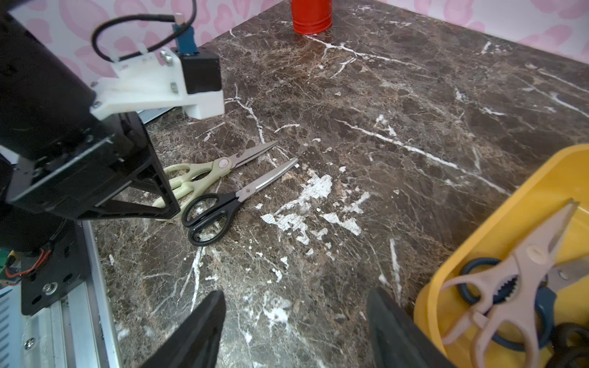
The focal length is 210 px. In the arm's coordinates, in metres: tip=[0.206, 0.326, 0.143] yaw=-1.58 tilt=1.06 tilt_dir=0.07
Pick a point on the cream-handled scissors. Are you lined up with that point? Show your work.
Cream-handled scissors: pixel (217, 167)
Going straight down, the gripper lands at: (311, 318)
Gap right in the image ≈ -0.125 m
Gap up in the image ≈ 0.171 m
Image right, in the arm's axes = (cos(yaw), sin(yaw)) = (cos(-1.58), sin(-1.58)) = (-0.009, -1.000)
Image up, in the arm's axes = (-sin(yaw), cos(yaw)) = (1.000, -0.009)
Move = gap right × image right + gap up × image up = -0.125 × (-0.009, -1.000) + 0.171 × (1.000, -0.009) = (0.172, 0.123) m
Goal = tip + move = (0.206, 0.326) + (0.172, 0.123) = (0.378, 0.449) m
Distance to move = √(0.172² + 0.123²) = 0.211 m
Lined up (within 0.02 m)? 0.211 ≥ 0.02, so no
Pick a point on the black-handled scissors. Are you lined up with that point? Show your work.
Black-handled scissors: pixel (230, 201)
Going straight down, the gripper lands at: (311, 318)
Gap right in the image ≈ -0.100 m
Gap up in the image ≈ 0.121 m
Image right, in the arm's axes = (cos(yaw), sin(yaw)) = (cos(-1.58), sin(-1.58)) = (-0.009, -1.000)
Image up, in the arm's axes = (-sin(yaw), cos(yaw)) = (1.000, -0.009)
Move = gap right × image right + gap up × image up = -0.100 × (-0.009, -1.000) + 0.121 × (1.000, -0.009) = (0.122, 0.099) m
Goal = tip + move = (0.206, 0.326) + (0.122, 0.099) = (0.328, 0.425) m
Distance to move = √(0.122² + 0.099²) = 0.157 m
Lined up (within 0.02 m)? 0.157 ≥ 0.02, so no
